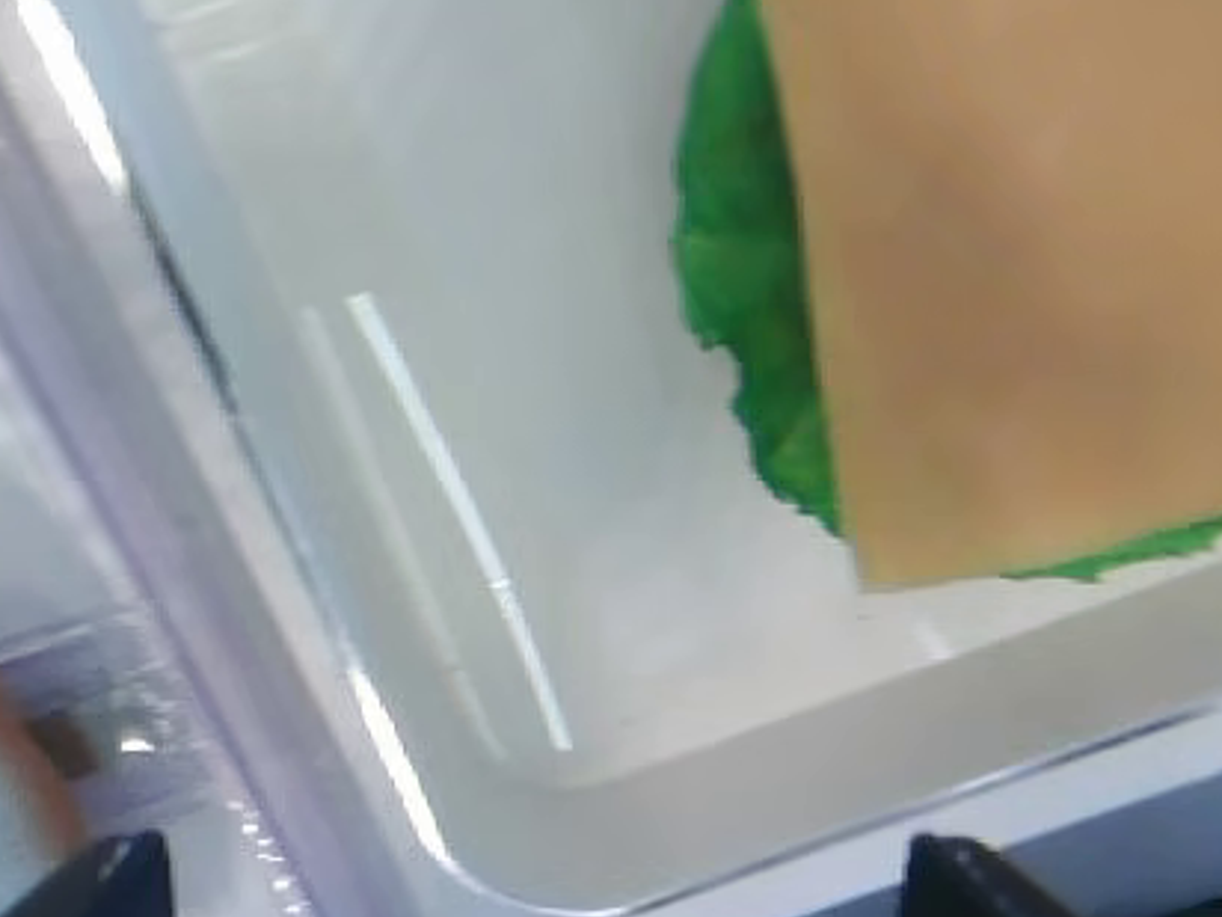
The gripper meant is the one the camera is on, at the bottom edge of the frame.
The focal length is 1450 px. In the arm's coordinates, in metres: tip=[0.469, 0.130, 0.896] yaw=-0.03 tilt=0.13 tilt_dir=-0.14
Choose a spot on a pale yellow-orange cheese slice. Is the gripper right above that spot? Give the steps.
Pale yellow-orange cheese slice: pixel (1134, 164)
Where the gripper would land: (435, 462)
Offset right in the picture ~ 0.083 m
Offset up in the picture ~ 0.047 m
Picture right, in the arm's axes = (cos(yaw), sin(yaw)) = (cos(-0.03), sin(-0.03)) = (1.000, -0.030)
Picture up, in the arm's axes = (-sin(yaw), cos(yaw)) = (0.030, 1.000)
Move = offset right * picture right + offset up * picture up = 0.083 * (1.000, -0.030) + 0.047 * (0.030, 1.000) = (0.084, 0.045) m
New position = tip + move = (0.469, 0.130) + (0.084, 0.045) = (0.553, 0.175) m
Length of the move = sqrt(0.084**2 + 0.045**2) = 0.095 m
Lined up (within 0.02 m)? 0.095 >= 0.02, so no
